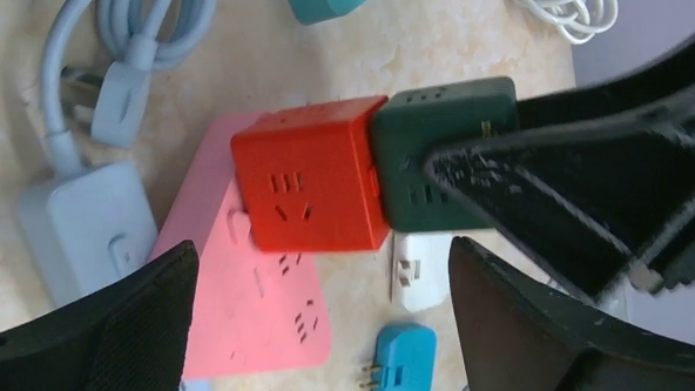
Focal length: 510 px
Taking the pink power strip as reference, the plug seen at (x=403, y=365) appears on the right side in the photo.
the depth move for the pink power strip to reach the plug, relative to the camera, is farther
the on-screen vertical direction for getting the orange-red cube socket to the pink power strip is down
Vertical direction in the photo, the plug to the orange-red cube socket: up.
the depth move for the orange-red cube socket to reach the plug, relative to the camera, is farther
